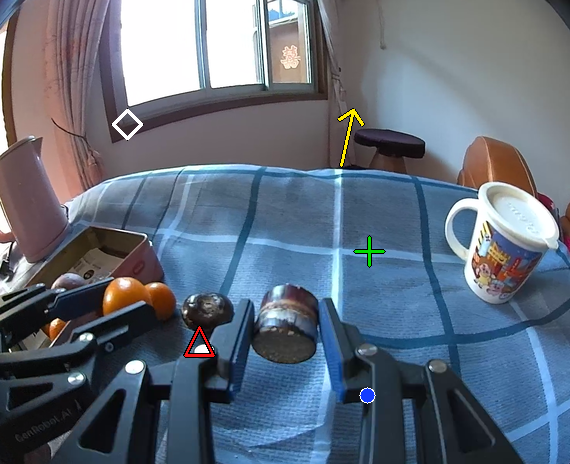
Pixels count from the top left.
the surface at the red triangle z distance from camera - 167 millimeters
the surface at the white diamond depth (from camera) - 903 millimeters
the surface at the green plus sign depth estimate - 243 millimeters
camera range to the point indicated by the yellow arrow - 2195 millimeters
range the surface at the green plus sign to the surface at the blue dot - 197 millimeters
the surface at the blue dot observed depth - 60 millimeters
